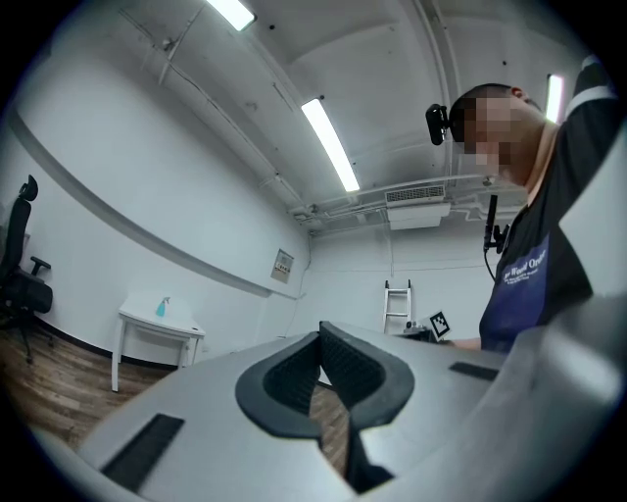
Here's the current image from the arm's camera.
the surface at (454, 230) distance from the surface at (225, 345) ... 4.2 m
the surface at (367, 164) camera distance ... 2.1 m
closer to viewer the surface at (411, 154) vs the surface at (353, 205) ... the surface at (411, 154)
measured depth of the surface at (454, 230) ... 2.1 m
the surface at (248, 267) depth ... 2.1 m
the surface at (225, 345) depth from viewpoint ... 1.8 m
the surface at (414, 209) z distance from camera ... 2.0 m
